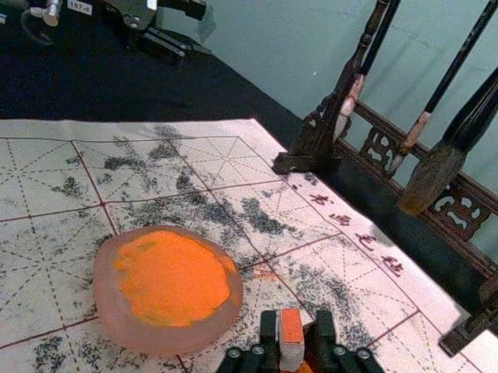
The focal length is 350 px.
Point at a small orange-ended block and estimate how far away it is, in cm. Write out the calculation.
Pixel: (291, 331)
Edge pixels: (291, 309), (291, 371)
Size in pixels = 371 − 309 = 62 px
True size ≈ 2.6 cm
Distance from the camera = focal length × true size / size in pixels = 350 × 2.6 / 62 = 14.7 cm
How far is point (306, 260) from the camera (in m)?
0.304
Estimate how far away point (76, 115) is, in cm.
37.1
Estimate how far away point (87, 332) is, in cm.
19.9
